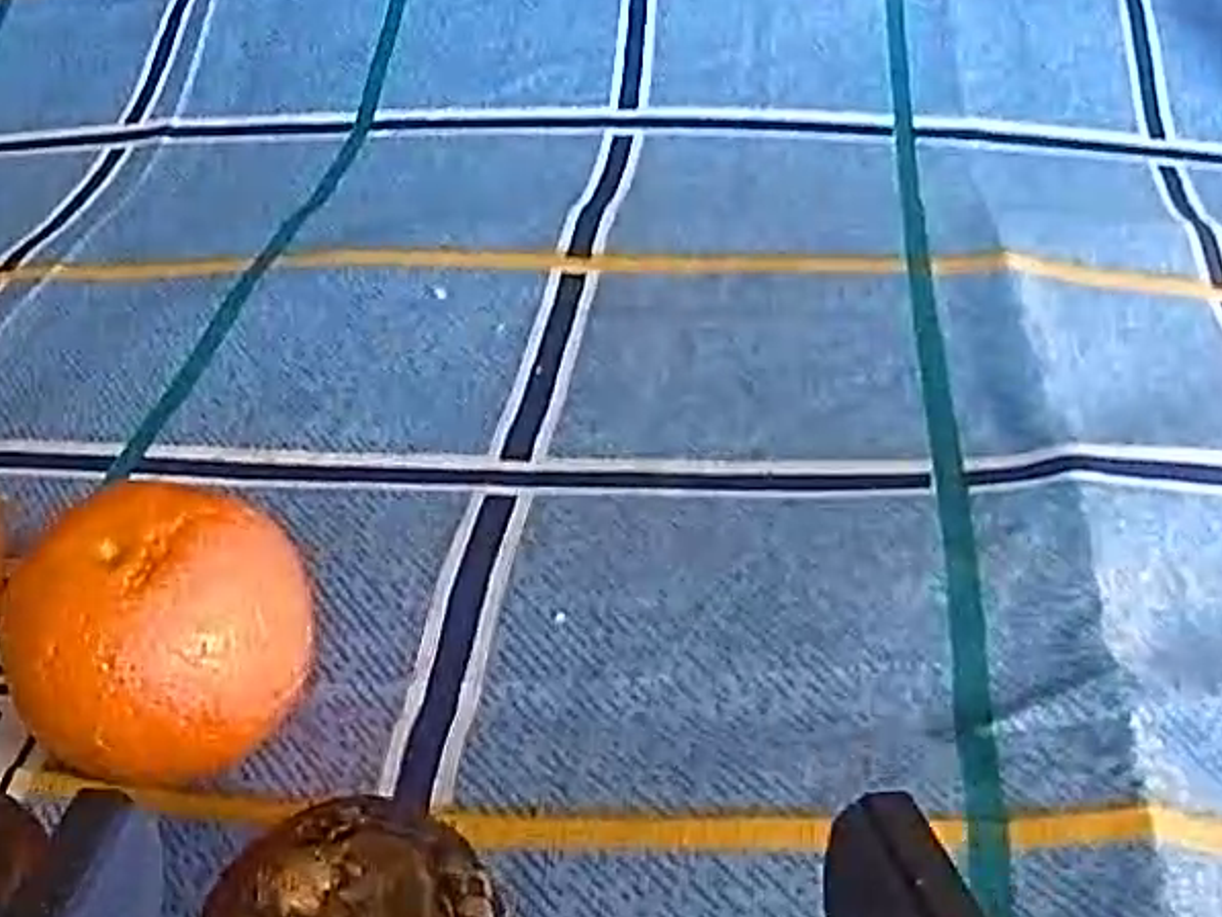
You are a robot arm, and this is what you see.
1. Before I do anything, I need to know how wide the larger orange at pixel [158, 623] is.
Something like 0.045 m.
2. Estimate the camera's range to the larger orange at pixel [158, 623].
Somewhere near 0.163 m.
